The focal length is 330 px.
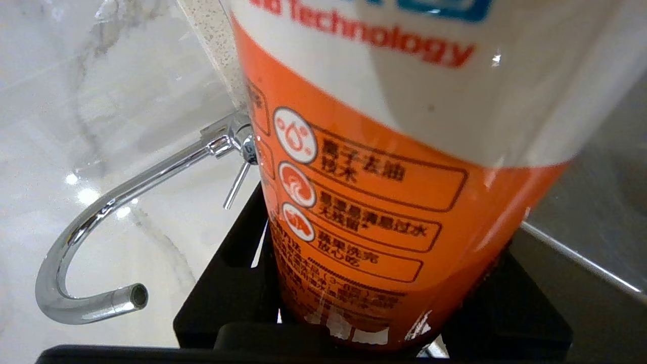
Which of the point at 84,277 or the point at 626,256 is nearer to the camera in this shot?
the point at 626,256

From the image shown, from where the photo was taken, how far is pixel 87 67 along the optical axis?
0.391m

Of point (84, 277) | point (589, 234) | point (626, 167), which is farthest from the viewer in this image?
point (84, 277)

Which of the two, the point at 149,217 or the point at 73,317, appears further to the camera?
the point at 149,217

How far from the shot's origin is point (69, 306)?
0.997ft

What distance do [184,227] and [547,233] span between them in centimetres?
54.7

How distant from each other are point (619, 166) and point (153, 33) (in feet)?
1.706

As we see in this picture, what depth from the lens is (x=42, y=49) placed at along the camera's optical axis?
366 mm

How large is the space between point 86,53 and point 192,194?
0.238m

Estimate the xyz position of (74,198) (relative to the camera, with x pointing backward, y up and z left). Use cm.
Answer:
(-45.8, -1.8, 35.5)

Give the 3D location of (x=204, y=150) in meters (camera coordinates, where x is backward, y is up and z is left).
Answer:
(-0.436, 0.048, 0.160)

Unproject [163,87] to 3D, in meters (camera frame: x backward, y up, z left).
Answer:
(-0.438, 0.133, 0.217)

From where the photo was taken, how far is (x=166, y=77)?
1.423 ft

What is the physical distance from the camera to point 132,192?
417 millimetres

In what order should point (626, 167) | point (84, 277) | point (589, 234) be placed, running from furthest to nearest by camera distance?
point (84, 277) > point (589, 234) > point (626, 167)

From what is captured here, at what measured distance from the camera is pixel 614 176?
300mm

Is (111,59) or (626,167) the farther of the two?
(111,59)

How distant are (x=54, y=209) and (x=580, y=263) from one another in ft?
2.299

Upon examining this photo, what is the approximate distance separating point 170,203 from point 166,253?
10.2cm

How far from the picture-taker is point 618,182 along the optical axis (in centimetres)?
30.1

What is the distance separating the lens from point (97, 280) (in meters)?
0.528

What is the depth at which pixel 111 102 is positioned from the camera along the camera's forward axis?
42.0 cm

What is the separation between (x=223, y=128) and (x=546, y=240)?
0.456 m
